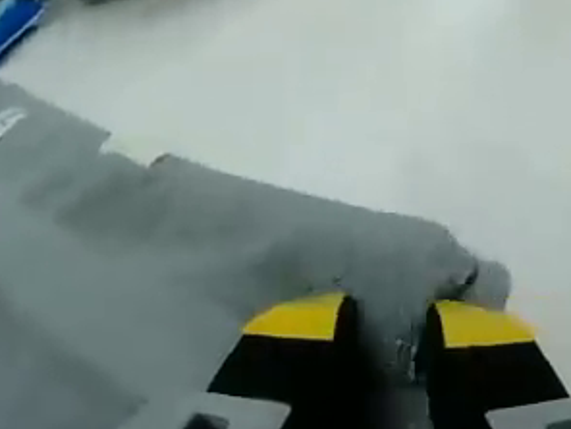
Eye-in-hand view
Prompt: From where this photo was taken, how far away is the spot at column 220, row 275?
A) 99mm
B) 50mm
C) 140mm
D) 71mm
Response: C)

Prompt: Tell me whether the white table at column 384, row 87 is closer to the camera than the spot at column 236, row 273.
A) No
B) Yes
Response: A)

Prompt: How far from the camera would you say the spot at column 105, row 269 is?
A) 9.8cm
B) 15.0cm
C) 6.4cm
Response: B)

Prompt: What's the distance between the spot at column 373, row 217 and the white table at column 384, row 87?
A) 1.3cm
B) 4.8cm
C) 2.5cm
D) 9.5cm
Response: D)

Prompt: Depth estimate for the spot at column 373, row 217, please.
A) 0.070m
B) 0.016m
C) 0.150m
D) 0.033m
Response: C)

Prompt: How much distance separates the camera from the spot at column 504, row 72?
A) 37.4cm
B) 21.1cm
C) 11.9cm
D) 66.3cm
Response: B)

